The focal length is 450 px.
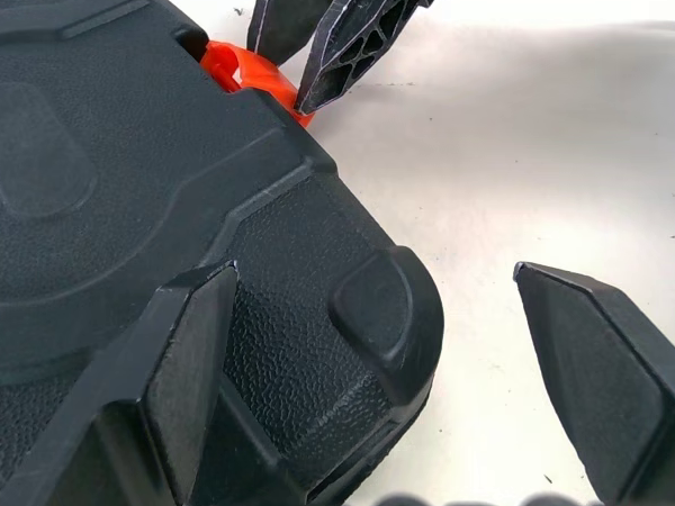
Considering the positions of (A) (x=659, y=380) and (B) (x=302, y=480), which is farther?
(B) (x=302, y=480)

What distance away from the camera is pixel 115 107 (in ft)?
0.421

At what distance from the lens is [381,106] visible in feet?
0.684

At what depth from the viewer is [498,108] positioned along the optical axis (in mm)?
201

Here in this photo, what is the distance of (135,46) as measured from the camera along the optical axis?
0.463 ft

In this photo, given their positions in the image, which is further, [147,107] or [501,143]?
[501,143]

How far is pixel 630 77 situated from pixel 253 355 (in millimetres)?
222

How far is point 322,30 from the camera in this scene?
152 millimetres

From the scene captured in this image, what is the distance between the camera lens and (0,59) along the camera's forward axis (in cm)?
13.6

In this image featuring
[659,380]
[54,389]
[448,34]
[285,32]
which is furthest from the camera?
[448,34]

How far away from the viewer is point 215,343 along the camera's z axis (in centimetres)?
9.1

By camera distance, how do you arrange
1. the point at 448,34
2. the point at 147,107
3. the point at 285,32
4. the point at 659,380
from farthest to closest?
the point at 448,34, the point at 285,32, the point at 147,107, the point at 659,380

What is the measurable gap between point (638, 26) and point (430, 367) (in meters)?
0.232

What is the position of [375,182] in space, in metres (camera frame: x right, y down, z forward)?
(0.016, -0.030, 0.188)

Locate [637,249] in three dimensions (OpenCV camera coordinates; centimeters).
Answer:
(11.2, -0.1, 16.4)

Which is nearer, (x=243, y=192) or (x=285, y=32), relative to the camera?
(x=243, y=192)

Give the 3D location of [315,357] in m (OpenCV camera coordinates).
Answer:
(-0.005, 0.024, 0.104)

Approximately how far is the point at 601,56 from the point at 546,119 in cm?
5.8

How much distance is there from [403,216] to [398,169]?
0.079 feet

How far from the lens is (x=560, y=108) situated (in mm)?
199

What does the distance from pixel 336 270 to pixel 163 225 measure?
0.147 feet

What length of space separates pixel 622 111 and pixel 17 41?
0.781 feet

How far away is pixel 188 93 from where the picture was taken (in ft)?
0.434
